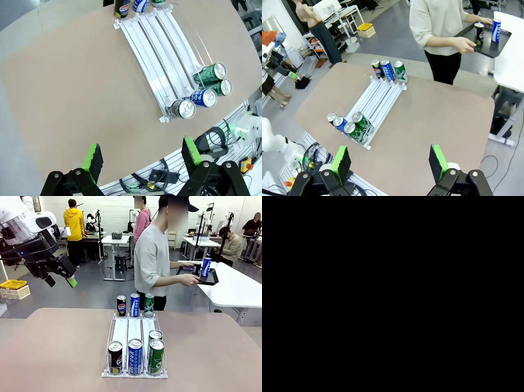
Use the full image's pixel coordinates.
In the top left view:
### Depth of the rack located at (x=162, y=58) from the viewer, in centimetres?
Estimated at 49.2 centimetres.

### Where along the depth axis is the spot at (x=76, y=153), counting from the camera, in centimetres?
Roughly 45.7 centimetres from the viewpoint.

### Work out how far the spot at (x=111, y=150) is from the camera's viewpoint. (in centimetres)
About 47.2 centimetres.

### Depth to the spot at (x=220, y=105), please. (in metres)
0.530 metres from the camera.

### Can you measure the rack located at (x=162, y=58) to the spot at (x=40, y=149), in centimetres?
Just about 53.6 centimetres.

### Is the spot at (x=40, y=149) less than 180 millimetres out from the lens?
no

